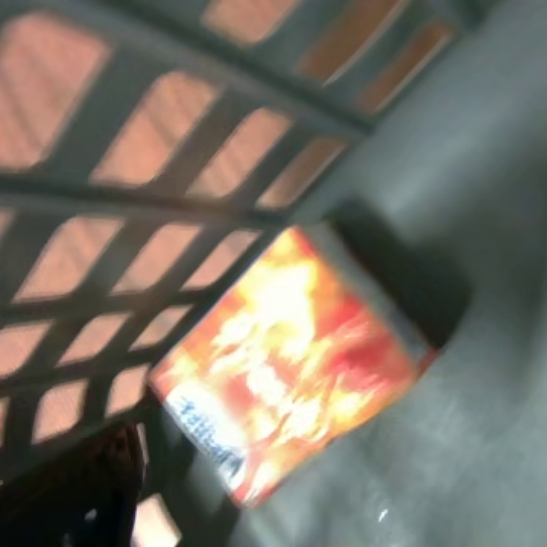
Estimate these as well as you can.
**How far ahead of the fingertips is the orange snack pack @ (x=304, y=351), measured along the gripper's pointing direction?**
About 3.7 centimeters.

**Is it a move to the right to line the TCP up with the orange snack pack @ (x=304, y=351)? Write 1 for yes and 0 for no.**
0

